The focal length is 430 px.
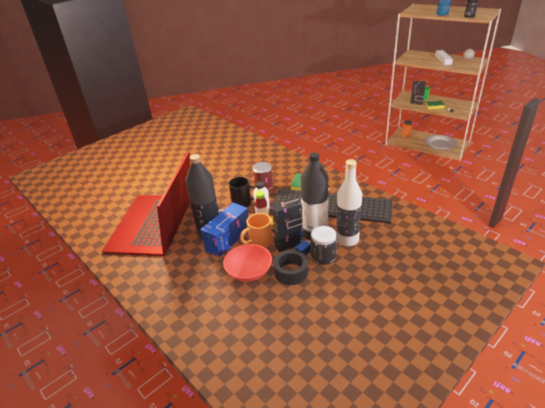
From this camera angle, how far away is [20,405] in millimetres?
1799

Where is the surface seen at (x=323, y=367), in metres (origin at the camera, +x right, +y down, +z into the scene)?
(0.127, 0.409, 1.081)

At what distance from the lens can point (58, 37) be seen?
2.240m

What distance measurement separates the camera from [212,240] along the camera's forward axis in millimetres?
1395

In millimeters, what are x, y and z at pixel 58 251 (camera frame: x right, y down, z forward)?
(-1277, 282, 2578)

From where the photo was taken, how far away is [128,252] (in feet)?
4.794

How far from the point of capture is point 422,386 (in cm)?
102.4

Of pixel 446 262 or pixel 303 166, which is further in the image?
pixel 303 166

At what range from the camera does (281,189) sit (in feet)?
5.570

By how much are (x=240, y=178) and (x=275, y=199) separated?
157 millimetres

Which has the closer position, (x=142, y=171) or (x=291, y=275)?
(x=291, y=275)

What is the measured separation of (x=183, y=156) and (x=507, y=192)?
68.81 inches

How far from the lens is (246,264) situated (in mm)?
1386

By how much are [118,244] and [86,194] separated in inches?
16.45

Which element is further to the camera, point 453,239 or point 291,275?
point 453,239

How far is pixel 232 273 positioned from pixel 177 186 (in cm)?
36.8

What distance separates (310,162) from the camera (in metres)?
1.314
